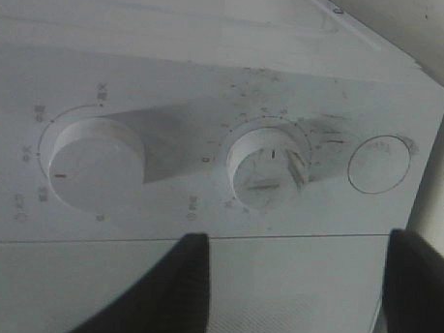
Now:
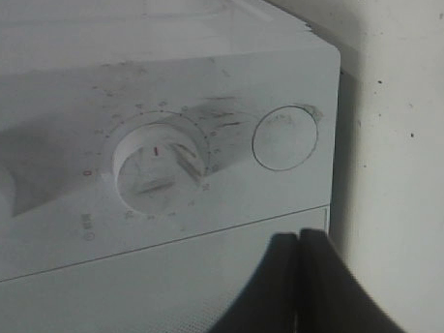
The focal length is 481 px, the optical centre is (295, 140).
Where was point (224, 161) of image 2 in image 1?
[321, 173]
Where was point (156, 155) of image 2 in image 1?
[272, 157]
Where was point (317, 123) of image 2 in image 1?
[411, 156]
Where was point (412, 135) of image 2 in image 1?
out of view
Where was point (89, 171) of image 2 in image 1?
[207, 159]
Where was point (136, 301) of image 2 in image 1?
[212, 283]
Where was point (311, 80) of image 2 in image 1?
[417, 116]
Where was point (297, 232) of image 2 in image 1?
[366, 253]
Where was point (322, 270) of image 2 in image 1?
on the gripper
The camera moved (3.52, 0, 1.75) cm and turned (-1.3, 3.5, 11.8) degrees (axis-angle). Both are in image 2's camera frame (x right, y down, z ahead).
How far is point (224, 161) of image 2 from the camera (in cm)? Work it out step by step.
Match in image 1: (321, 173)
Lens distortion: small
Corrected for the turn = (321, 173) rotated by (1.3, -3.5, -11.8) degrees = (297, 159)
Shift in x = 297 - 224 = 73 px
Pixels from centre = 297 - 295 = 2 px
Depth = (focal length * move right - pixels from centre * move ahead) / shift = (481 * 3.52 - 2 * 1.75) / 73 = (1693.12 - 3.5) / 73 = 1689.62 / 73 = 23.1 cm
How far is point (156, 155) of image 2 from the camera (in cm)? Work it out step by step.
Match in image 1: (272, 157)
Lens distortion: small
Corrected for the turn = (272, 157) rotated by (1.3, -3.5, -11.8) degrees = (246, 154)
Shift in x = 246 - 156 = 90 px
Pixels from centre = 246 - 295 = -49 px
Depth = (focal length * move right - pixels from centre * move ahead) / shift = (481 * 3.52 - (-49) * 1.75) / 90 = (1693.12 - (-85.75)) / 90 = 1778.87 / 90 = 19.8 cm
